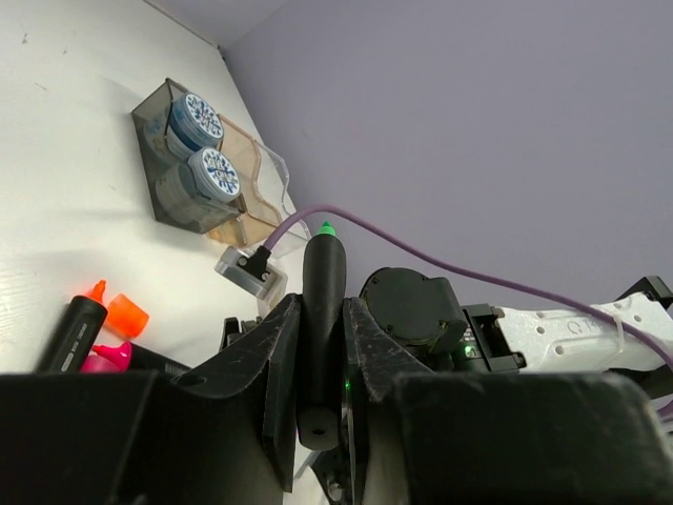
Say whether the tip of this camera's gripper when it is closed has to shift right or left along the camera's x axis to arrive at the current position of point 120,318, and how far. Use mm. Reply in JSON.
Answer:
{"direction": "left", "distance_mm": 172}

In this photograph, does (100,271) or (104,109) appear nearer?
(100,271)

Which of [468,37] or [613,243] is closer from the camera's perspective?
[613,243]

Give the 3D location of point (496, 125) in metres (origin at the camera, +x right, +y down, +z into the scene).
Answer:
(0.279, -0.235, 0.726)

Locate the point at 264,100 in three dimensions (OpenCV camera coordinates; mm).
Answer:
(-159, -334, 869)

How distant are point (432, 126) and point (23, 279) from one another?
2.200 feet

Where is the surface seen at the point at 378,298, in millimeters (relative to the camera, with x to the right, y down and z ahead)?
(24, 25, 263)

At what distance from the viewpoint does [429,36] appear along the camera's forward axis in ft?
2.457

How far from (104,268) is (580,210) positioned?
0.709 m

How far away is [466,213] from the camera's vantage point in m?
0.757

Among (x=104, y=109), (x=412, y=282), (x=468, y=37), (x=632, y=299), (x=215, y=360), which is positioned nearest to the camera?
(x=215, y=360)

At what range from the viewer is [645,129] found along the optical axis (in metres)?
0.654

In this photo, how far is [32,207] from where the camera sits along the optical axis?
31.5 centimetres

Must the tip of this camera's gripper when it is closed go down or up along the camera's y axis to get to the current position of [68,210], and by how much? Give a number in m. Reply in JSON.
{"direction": "up", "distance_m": 0.056}

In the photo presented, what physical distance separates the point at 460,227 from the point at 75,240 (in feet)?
2.019

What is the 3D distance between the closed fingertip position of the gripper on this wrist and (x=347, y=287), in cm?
69.6

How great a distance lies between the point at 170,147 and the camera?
17.87 inches

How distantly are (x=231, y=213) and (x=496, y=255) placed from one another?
49.6 cm

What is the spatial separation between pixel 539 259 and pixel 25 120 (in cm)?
73.5

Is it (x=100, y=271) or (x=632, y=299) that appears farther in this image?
(x=632, y=299)

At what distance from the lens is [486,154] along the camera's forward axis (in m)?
0.736

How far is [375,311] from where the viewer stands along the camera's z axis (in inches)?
10.06

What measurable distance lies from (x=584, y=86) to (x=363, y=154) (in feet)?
1.287

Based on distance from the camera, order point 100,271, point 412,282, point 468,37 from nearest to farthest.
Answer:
point 412,282 → point 100,271 → point 468,37

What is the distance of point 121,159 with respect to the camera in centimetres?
43.0

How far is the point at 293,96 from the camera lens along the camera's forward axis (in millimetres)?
847

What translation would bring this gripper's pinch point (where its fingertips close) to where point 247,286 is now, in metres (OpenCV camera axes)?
(-0.059, 0.004, 0.141)
